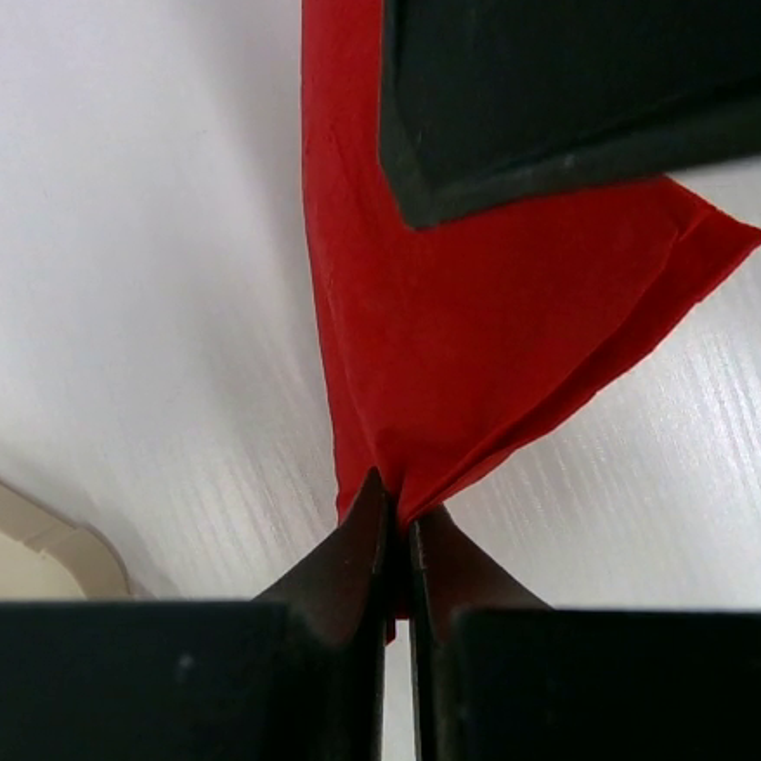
**Question:** The red napkin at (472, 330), relative to the gripper: left side or right side?
**Answer:** right

**Question:** In the approach direction, what's the distance between the fingertips and the red napkin? Answer in inches.
**Answer:** about 0.6in

